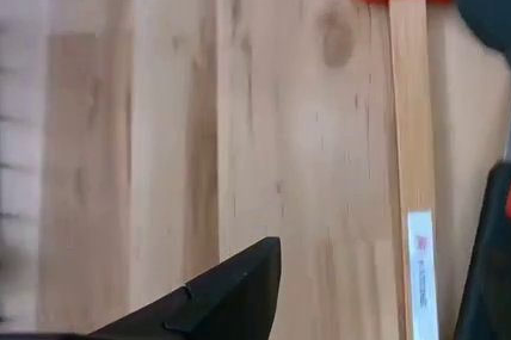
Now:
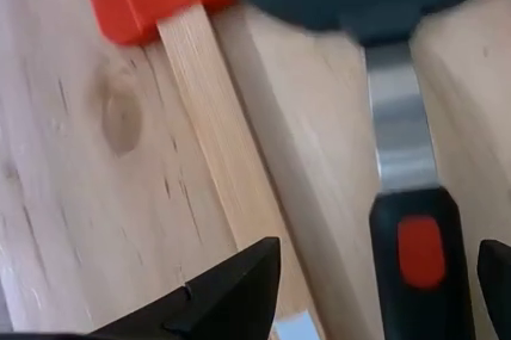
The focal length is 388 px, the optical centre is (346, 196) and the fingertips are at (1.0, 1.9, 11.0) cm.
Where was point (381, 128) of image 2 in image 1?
out of view
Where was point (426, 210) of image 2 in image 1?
out of view
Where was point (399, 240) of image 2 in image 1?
[510, 189]
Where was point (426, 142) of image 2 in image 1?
out of view
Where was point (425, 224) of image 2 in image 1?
out of view
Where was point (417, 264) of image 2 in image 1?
out of view
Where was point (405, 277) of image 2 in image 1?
[507, 209]
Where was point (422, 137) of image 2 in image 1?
out of view
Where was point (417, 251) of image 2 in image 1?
out of view
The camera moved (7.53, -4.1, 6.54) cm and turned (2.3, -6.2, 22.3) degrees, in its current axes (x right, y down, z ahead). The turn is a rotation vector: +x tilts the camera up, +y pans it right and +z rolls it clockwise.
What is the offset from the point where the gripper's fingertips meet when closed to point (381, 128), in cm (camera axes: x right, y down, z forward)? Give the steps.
In image 1: out of view, so can't triangulate
Depth: about 12.6 cm
Right of the camera = (x - centre x) * depth / focal length = (381 - 346) * 12.6 / 388 = 1.1 cm
Down from the camera = (y - centre y) * depth / focal length = (128 - 196) * 12.6 / 388 = -2.2 cm
Offset = (right, down, depth) - fingertips = (1.1, -2.2, 12.6) - (1.0, 1.9, 11.0) = (0.1, -4.1, 1.6) cm
Would closing now pinch that exact spot? no
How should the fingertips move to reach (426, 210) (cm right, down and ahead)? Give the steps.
In image 1: out of view, so can't triangulate
Depth: about 10.9 cm
Right of the camera = (x - centre x) * depth / focal length = (426 - 346) * 10.9 / 388 = 2.2 cm
Down from the camera = (y - centre y) * depth / focal length = (210 - 196) * 10.9 / 388 = 0.4 cm
Offset = (right, down, depth) - fingertips = (2.2, 0.4, 10.9) - (1.0, 1.9, 11.0) = (1.2, -1.5, -0.1) cm
Would closing now pinch that exact spot? maybe
